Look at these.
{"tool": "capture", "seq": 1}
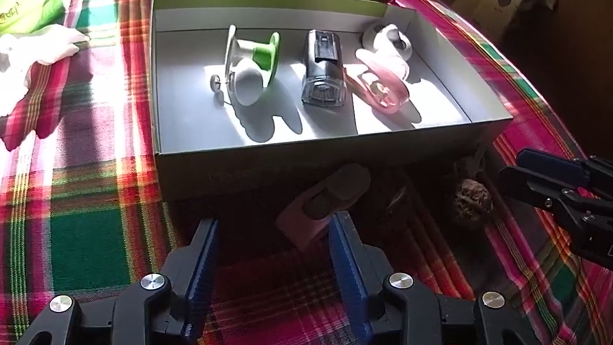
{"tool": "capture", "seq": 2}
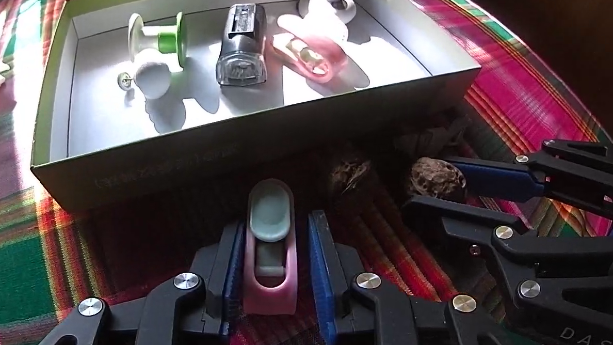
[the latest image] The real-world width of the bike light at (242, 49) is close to 2.4 centimeters.
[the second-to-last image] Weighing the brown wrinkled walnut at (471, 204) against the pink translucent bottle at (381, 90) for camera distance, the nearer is the brown wrinkled walnut.
